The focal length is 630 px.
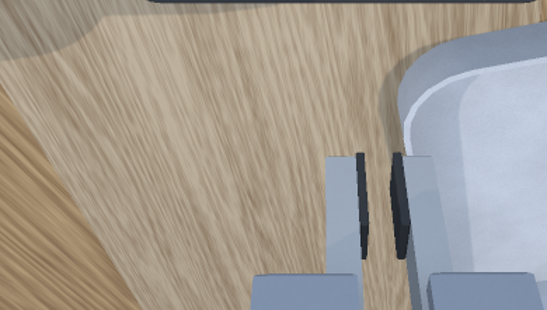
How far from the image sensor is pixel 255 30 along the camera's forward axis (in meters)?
0.23

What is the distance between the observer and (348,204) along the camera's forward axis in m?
0.11

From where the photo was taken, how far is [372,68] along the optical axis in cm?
24.0

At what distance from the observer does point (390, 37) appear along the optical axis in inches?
9.02
